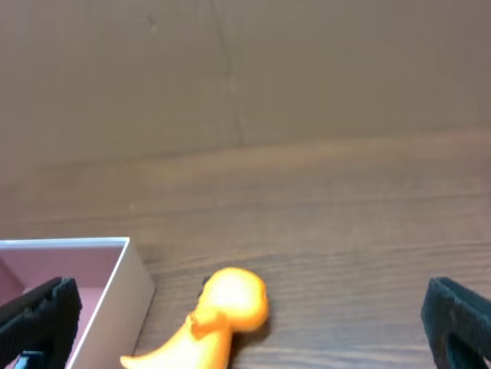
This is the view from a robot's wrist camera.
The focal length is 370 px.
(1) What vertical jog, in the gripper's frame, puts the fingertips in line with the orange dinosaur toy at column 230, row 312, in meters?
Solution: Shift 0.205 meters down.
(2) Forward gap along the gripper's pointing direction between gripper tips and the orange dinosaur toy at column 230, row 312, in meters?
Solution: About 0.190 meters along the axis.
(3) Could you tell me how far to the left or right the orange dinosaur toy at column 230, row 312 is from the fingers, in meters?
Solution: I'd say 0.016 meters left.
